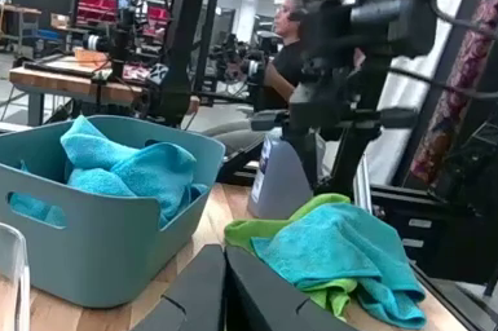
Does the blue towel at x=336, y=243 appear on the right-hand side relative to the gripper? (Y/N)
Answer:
Y
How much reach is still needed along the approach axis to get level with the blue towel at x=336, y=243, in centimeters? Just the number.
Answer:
33.5
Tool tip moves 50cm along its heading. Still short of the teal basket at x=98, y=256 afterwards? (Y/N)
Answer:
N
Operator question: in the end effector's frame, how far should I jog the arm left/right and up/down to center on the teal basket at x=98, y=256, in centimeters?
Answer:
9.0 to the left; 12.2 down
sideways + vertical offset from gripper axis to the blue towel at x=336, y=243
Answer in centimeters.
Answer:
15.8 to the right; 16.2 down
